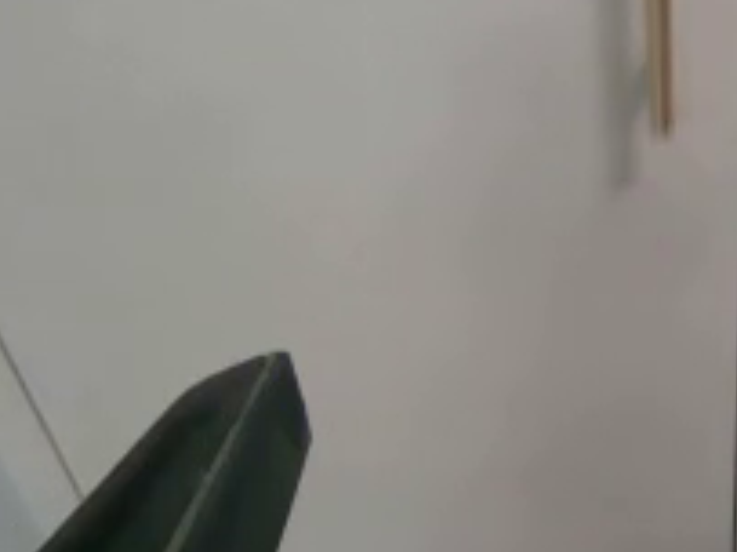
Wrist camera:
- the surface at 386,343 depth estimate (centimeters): 62.5
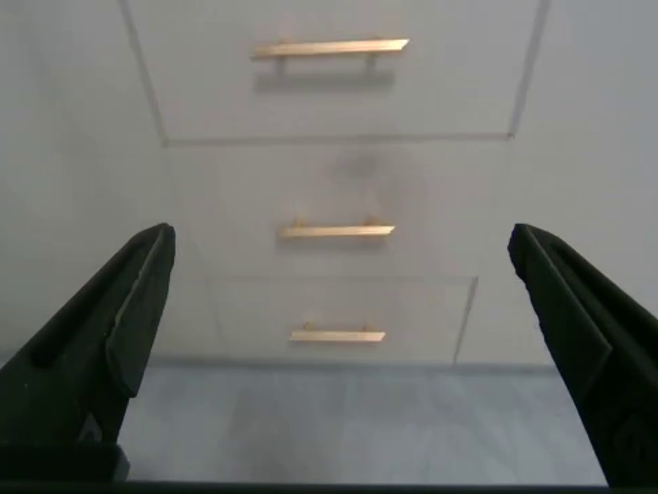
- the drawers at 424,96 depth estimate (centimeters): 46.4
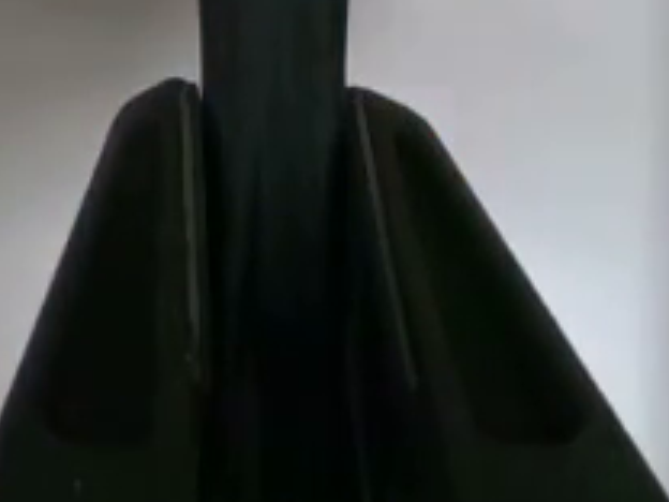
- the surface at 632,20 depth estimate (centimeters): 22.9
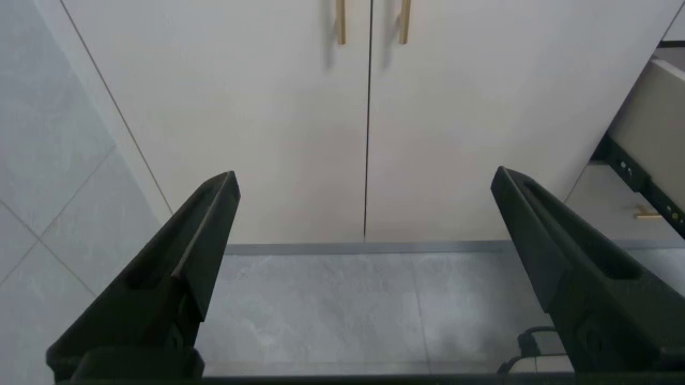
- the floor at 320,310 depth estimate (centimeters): 76.7
